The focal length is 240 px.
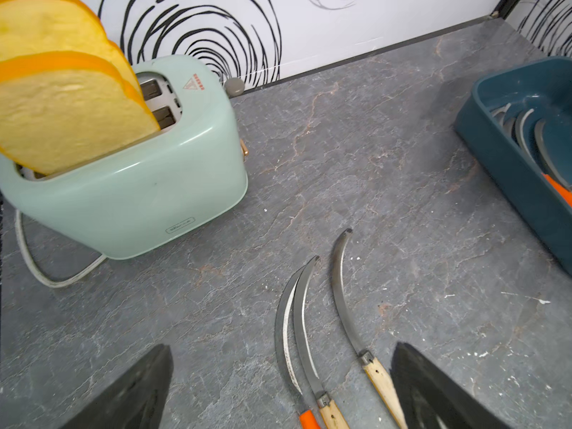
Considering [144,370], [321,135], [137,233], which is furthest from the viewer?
[321,135]

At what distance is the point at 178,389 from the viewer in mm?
285

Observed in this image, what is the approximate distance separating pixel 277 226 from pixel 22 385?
360 millimetres

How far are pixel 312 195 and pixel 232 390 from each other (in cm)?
27.4

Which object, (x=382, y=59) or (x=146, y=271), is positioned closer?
(x=146, y=271)

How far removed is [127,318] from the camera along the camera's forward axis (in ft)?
1.02

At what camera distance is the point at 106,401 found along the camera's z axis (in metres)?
0.06

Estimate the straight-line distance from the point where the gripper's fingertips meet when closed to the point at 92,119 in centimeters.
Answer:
21.7

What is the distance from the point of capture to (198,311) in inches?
12.57

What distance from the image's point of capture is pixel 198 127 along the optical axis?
0.23 m

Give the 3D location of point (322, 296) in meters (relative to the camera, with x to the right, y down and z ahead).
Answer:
(0.050, 0.107, 0.336)

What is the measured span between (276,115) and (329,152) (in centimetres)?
12.2

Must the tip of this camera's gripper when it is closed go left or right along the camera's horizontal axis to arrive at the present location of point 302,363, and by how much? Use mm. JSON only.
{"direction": "right", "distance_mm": 22}

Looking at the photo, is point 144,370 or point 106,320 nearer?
point 144,370

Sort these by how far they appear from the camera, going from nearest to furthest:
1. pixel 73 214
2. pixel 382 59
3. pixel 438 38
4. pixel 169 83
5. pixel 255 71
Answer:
pixel 73 214 < pixel 169 83 < pixel 255 71 < pixel 382 59 < pixel 438 38

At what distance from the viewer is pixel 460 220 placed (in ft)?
1.28

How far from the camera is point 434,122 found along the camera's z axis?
46.8cm

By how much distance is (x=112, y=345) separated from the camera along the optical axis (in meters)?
0.30

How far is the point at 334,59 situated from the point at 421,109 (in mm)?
218

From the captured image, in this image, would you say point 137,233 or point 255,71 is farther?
point 255,71

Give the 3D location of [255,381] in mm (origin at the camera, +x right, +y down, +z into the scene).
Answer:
(-38, 192, 293)

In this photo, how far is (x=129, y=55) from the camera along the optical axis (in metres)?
0.38

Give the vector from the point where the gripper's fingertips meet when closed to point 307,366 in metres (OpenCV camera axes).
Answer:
(0.028, 0.124, 0.200)

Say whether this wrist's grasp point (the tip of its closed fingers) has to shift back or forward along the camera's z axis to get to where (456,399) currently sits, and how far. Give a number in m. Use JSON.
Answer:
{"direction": "back", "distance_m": 0.029}

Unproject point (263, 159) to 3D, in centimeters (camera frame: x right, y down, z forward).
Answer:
(-4.0, -8.9, 41.7)

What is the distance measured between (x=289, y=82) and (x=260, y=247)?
330 millimetres

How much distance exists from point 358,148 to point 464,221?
8.00 inches
